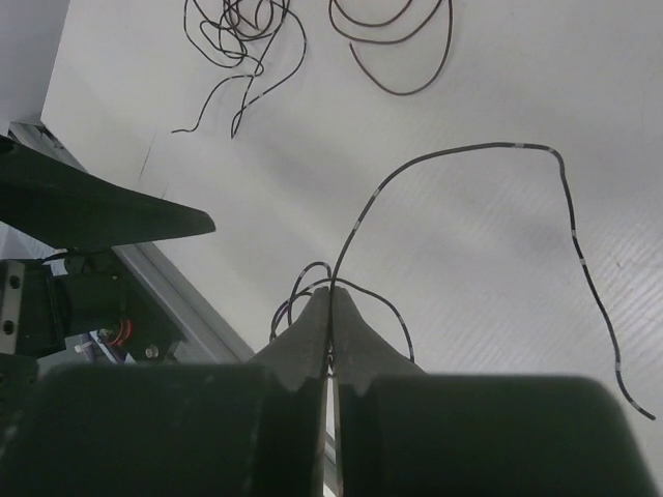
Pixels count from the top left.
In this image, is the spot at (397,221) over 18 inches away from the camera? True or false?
False
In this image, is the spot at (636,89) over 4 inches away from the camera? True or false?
True
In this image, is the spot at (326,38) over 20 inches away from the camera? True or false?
False
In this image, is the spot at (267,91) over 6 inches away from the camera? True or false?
True
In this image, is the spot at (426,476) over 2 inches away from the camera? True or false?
False
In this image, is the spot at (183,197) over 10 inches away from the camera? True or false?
True
